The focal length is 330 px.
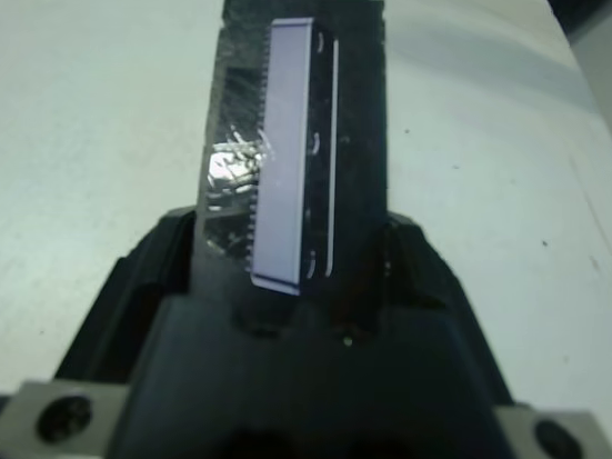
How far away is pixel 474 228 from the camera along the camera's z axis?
15.4cm

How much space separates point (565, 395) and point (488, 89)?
0.173 m

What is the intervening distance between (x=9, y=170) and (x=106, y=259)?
0.043 m

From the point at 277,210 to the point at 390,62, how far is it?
0.144 meters

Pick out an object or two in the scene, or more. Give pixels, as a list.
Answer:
- pale label strip [281, 155]

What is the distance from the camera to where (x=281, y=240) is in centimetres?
9.0

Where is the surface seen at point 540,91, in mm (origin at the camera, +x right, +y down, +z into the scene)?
(159, -94, 237)

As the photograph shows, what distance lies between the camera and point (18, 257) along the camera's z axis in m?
0.087

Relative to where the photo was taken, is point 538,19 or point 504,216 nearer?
point 504,216

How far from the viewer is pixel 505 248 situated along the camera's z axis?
154 millimetres

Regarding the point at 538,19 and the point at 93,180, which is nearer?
the point at 93,180

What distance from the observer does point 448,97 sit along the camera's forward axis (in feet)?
0.640

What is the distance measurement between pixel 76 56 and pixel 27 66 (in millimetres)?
17

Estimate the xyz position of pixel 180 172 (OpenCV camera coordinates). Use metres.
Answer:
(-0.045, -0.020, 0.116)

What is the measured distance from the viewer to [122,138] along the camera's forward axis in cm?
11.5

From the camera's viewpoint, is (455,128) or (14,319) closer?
(14,319)

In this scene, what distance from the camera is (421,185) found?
0.155 metres

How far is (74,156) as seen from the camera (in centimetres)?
10.6
